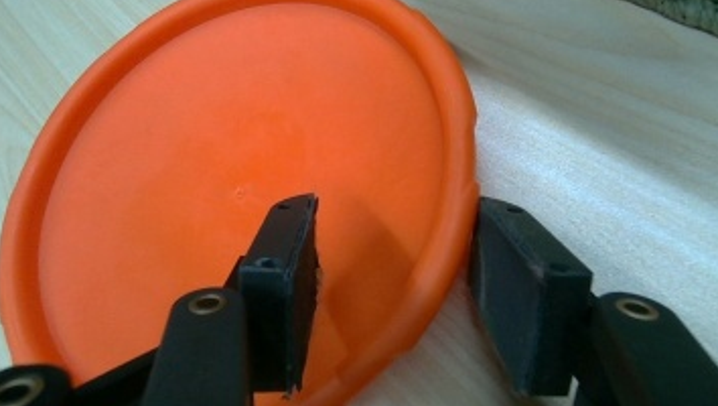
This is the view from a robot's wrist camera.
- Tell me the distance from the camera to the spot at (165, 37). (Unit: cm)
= 15.6
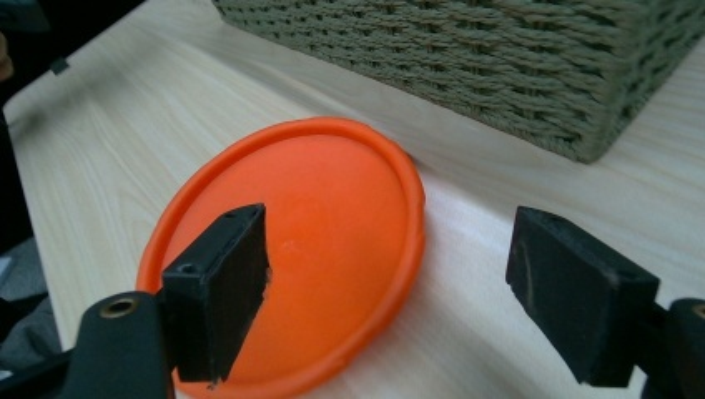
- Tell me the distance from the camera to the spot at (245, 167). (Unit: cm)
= 21.6
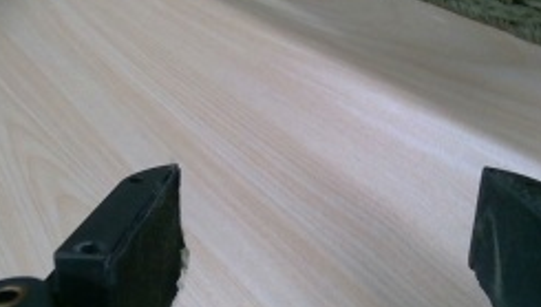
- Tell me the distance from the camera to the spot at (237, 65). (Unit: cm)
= 23.9
